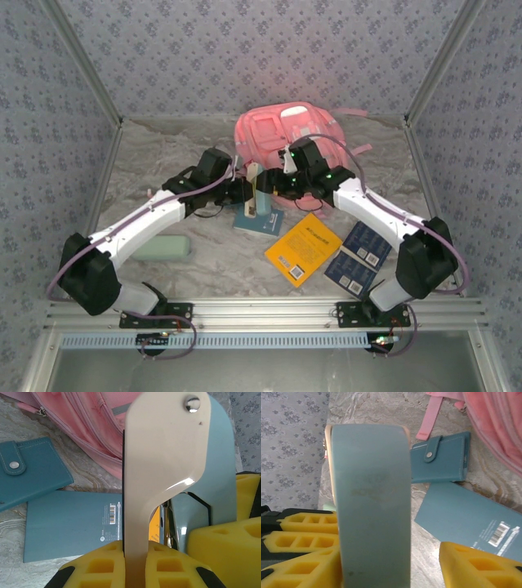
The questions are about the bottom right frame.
> The teal wallet at pixel x=444, y=461 is to the right of the end effector, true?
Yes
> Advance the TCP 10 inches along its approach direction: would it remain short of the teal wallet at pixel x=444, y=461?
No
